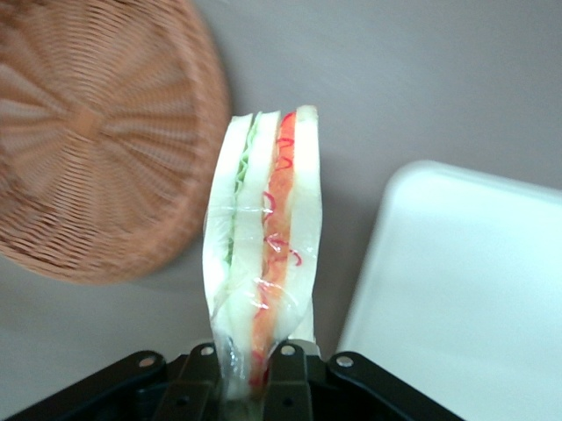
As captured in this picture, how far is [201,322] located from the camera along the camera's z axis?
368 mm

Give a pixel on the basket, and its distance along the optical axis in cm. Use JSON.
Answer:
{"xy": [97, 149], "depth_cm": 33.0}

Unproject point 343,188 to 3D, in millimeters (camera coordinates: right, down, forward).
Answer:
(56, -25, 315)

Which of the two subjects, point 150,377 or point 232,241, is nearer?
point 150,377

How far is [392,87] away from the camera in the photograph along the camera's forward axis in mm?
290

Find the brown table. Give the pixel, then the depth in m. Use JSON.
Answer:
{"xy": [395, 79], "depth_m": 0.288}

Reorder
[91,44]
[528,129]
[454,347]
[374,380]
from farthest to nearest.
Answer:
[454,347]
[91,44]
[528,129]
[374,380]

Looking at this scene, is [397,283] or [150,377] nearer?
[150,377]

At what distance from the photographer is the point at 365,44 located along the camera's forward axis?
285 mm

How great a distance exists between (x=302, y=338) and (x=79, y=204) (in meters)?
0.310

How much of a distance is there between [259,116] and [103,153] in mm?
228

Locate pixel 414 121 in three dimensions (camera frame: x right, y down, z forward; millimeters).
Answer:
(114, -81, 294)

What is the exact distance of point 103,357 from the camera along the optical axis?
1.309 ft

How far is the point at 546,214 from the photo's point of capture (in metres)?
0.294

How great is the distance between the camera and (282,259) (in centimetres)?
13.3

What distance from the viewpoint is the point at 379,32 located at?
282 millimetres

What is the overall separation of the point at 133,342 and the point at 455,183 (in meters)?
0.378

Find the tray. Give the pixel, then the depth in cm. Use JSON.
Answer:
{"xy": [465, 290], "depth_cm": 31.9}

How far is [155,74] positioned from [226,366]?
0.900ft

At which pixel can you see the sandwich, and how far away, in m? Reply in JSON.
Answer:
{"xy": [264, 254], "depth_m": 0.134}

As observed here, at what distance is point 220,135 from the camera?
0.874 ft
